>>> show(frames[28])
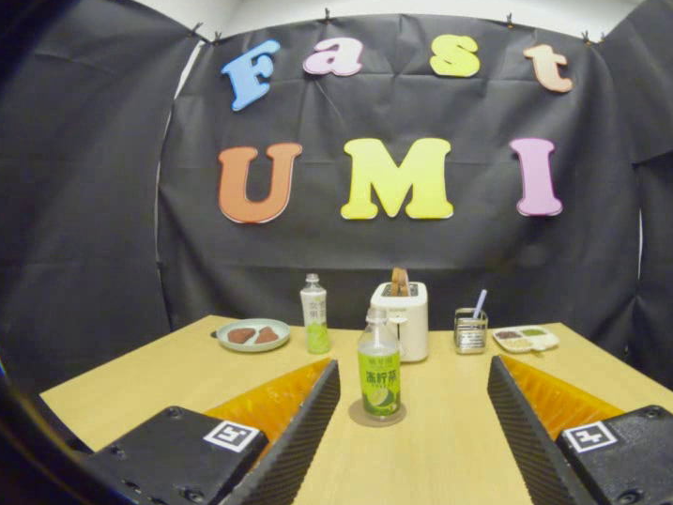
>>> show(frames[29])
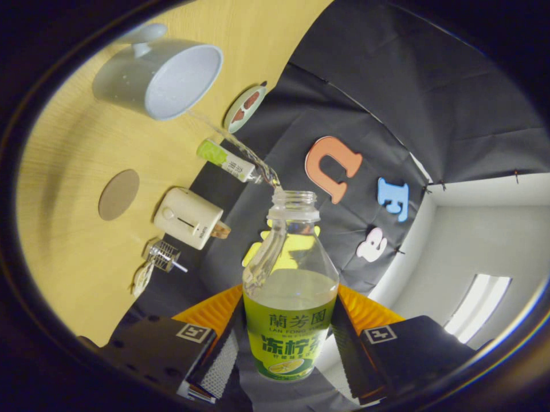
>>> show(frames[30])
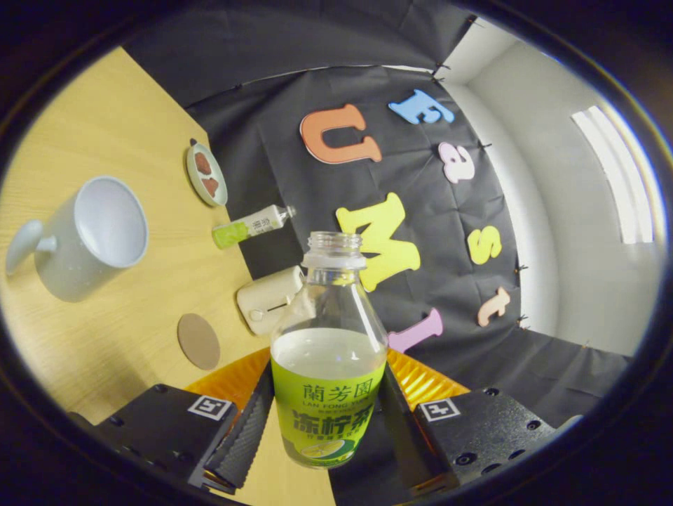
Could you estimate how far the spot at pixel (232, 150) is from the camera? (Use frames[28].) I'd estimate 39.8 inches.
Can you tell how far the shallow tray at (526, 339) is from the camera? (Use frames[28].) Somewhere near 24.0 inches.
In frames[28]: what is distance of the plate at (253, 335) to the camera Roughly 30.4 inches.
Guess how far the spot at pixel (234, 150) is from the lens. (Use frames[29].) Roughly 28.5 inches.
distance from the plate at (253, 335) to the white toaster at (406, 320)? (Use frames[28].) 16.5 inches
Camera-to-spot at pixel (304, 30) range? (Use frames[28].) Its depth is about 37.9 inches.
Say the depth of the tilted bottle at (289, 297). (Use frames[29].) The depth is 3.6 inches.
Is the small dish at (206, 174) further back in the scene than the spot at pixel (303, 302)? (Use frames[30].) yes
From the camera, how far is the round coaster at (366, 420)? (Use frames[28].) It's roughly 16.3 inches from the lens.
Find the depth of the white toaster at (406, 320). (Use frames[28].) It's about 23.7 inches away.
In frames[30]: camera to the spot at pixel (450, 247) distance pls About 36.3 inches.
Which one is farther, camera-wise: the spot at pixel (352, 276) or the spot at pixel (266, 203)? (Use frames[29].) That would be the spot at pixel (352, 276).
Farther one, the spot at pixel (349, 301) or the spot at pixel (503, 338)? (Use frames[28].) The spot at pixel (349, 301) is further.
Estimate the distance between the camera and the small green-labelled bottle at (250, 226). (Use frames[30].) It's about 20.1 inches away.
